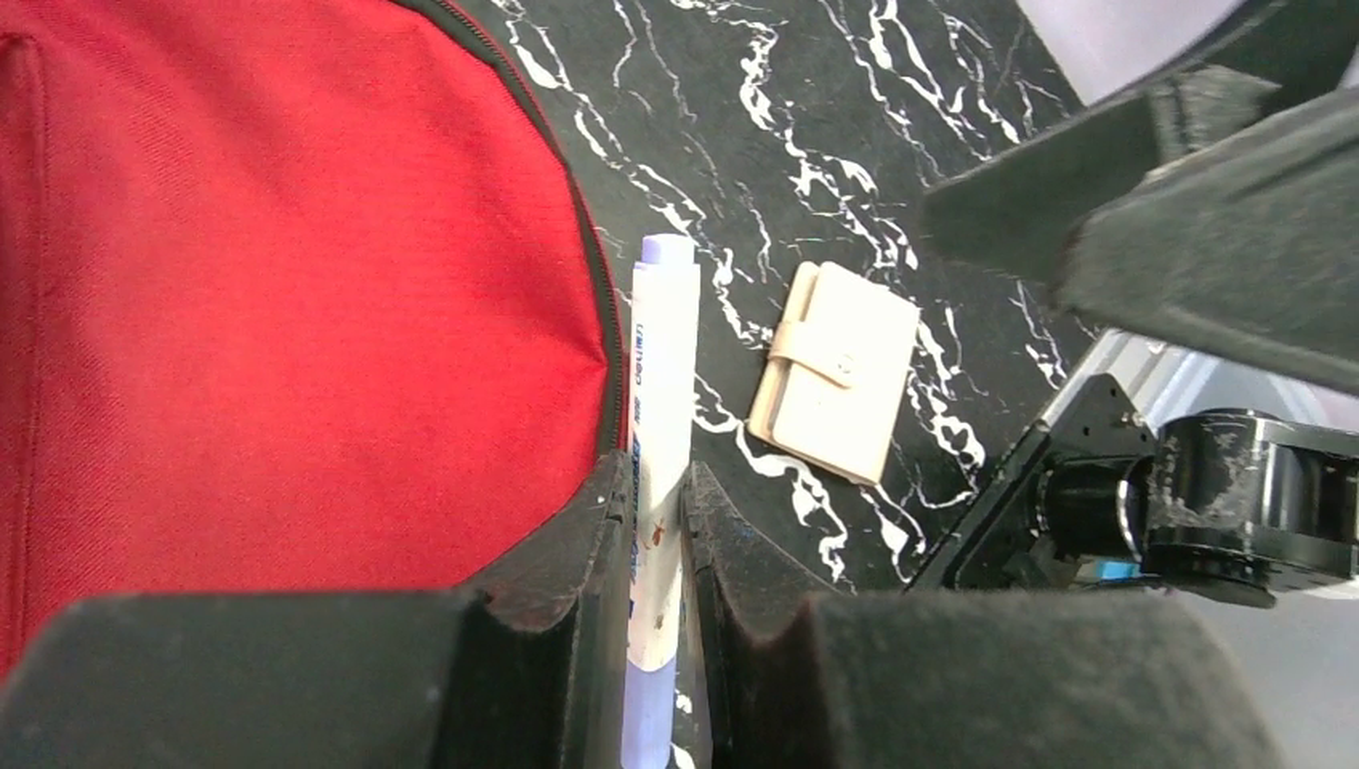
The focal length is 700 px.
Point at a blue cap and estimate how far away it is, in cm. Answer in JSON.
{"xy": [667, 249], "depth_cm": 13.2}
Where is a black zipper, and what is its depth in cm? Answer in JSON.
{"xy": [473, 40], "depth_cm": 22.3}
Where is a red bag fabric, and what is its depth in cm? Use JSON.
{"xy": [313, 348], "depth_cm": 22.8}
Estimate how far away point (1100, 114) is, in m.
0.145
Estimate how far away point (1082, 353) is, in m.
0.470
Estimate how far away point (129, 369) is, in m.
0.213
